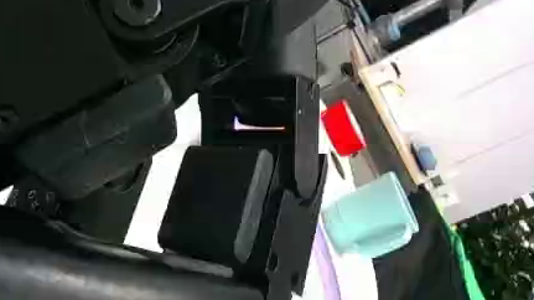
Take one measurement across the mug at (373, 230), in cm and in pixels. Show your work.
Real span: about 8.3 cm
Edge pixels: (354, 191), (385, 253)
Apparent span = sqrt((385 - 354)^2 + (253 - 191)^2) = 69 px
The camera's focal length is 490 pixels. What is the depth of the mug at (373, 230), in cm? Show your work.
Depth = focal length * real span / apparent span = 490 * 8.3 / 69 = 58.9 cm
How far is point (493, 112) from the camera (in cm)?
227.1
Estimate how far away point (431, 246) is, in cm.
112.3
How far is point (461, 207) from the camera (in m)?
2.579
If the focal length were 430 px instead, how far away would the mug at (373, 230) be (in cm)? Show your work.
Depth = focal length * real span / apparent span = 430 * 8.3 / 69 = 51.7 cm
